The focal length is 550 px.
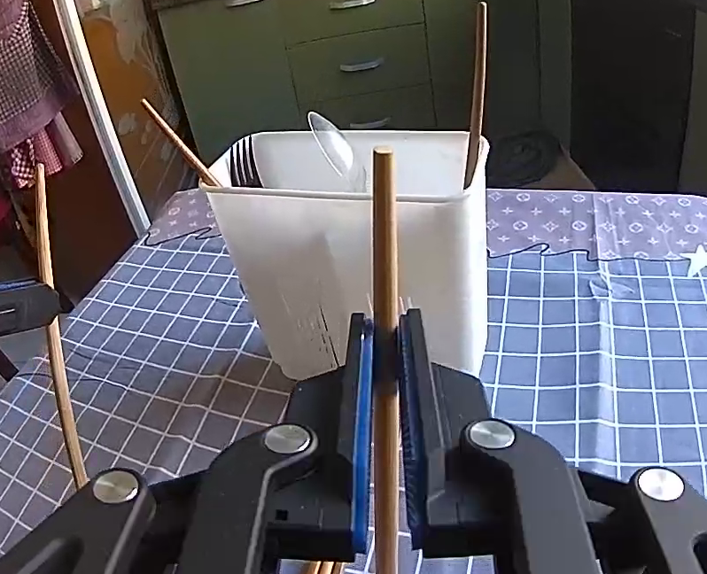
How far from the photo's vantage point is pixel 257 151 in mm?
312

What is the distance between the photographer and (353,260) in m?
0.268

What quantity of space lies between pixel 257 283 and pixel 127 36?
1.428m

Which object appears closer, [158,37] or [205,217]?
[205,217]

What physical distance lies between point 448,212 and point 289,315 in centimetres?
12.9

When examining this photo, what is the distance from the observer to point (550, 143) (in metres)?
1.877

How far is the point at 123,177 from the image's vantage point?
1.292 m

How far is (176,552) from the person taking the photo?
0.233 feet

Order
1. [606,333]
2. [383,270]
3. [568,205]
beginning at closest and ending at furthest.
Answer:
1. [383,270]
2. [606,333]
3. [568,205]

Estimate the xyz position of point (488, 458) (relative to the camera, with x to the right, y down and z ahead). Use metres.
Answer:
(0.019, 0.026, 0.076)

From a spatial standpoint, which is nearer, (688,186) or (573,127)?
(688,186)

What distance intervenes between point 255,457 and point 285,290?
22.6 centimetres

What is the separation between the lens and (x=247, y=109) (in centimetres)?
180.3

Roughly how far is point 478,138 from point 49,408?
0.371m

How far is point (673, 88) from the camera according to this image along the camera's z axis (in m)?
0.960

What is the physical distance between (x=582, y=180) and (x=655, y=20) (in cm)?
78.7

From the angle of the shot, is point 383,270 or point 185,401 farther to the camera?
point 185,401

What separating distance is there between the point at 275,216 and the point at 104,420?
22.4 cm

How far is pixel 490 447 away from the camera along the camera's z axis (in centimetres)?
7.7

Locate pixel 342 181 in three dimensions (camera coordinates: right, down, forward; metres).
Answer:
(-0.006, -0.060, 0.307)

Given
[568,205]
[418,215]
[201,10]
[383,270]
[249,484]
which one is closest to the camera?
[249,484]

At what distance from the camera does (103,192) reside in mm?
1343

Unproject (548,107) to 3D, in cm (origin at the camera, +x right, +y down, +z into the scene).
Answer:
(70.2, -62.9, 179.2)
